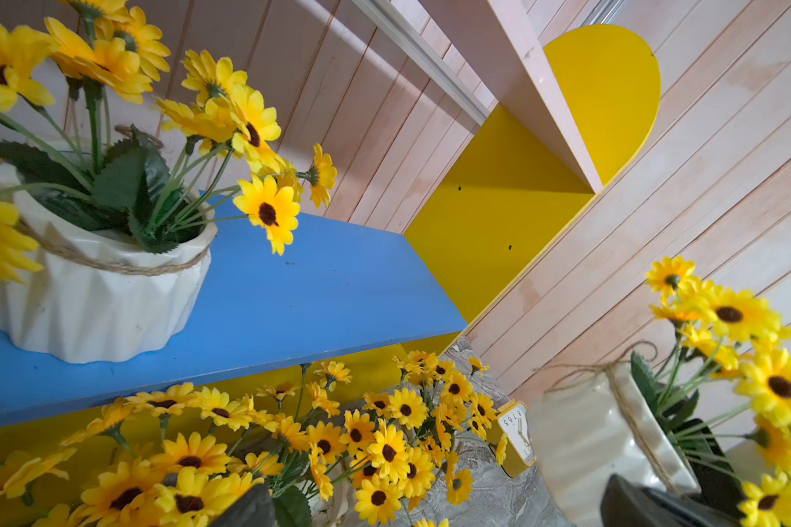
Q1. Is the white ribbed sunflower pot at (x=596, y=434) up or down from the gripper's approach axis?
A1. down

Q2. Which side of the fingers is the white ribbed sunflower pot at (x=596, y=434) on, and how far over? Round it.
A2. 0.11m right

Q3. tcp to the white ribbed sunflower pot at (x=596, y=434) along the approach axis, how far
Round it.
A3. 0.11m

